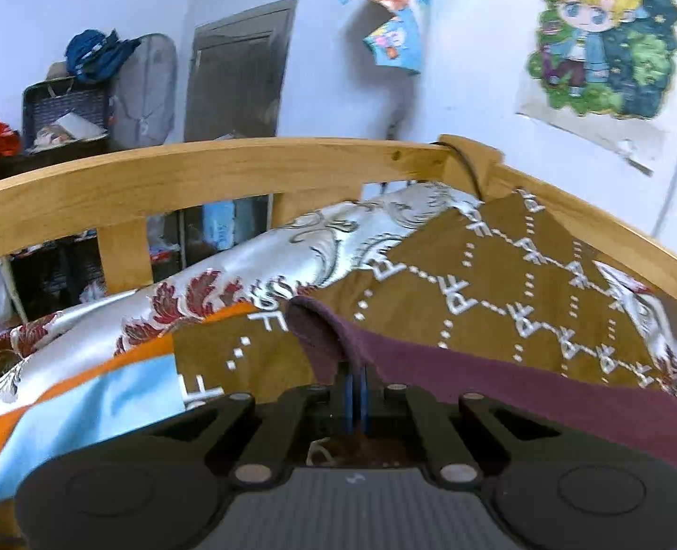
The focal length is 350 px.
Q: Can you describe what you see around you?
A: I'm looking across a bed with a wooden frame, covered in rumpled fabrics including a shiny floral one, a brown patterned one and a plain purple one. Behind it are pale walls with colourful cartoon pictures, a grey door and a cluttered area with a dark basket. My black gripper is at the bottom of the view.
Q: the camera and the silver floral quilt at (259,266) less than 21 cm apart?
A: no
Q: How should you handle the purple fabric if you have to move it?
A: Pinch the raised fold gently and lift slowly so it doesn't drag the other bedding along.
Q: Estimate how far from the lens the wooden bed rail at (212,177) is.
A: around 28.1 cm
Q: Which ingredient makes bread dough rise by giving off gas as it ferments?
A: Yeast
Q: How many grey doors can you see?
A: I can see one grey door.
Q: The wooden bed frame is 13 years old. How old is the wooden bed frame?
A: 13 years old
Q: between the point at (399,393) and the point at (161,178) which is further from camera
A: the point at (161,178)
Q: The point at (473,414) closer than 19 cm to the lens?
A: yes
